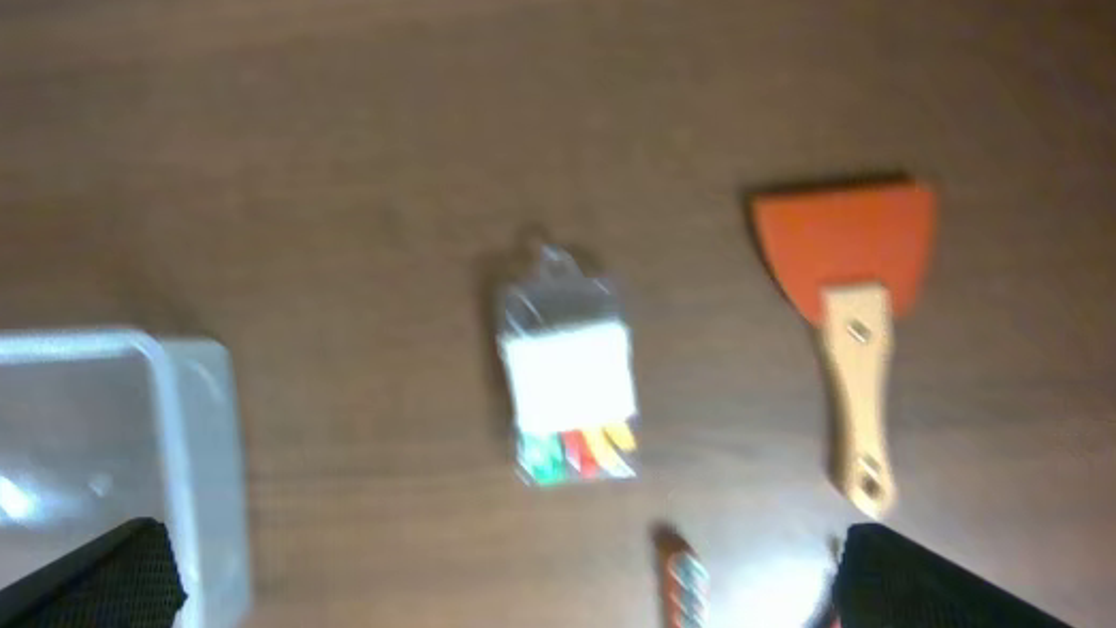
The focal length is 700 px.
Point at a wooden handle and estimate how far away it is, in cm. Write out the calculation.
Position in the image: (858, 327)
Edge pixels: (855, 287), (861, 509)
Size in the image = √((861 - 855)² + (509 - 287)²) = 222 px
True size ≈ 12.5 cm
Distance from the camera = focal length · true size / size in the image = 700 · 12.5 / 222 = 39.4 cm
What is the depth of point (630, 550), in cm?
40.3
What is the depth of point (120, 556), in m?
0.082
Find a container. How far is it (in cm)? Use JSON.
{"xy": [16, 438], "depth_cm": 41.0}
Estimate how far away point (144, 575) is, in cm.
8.7
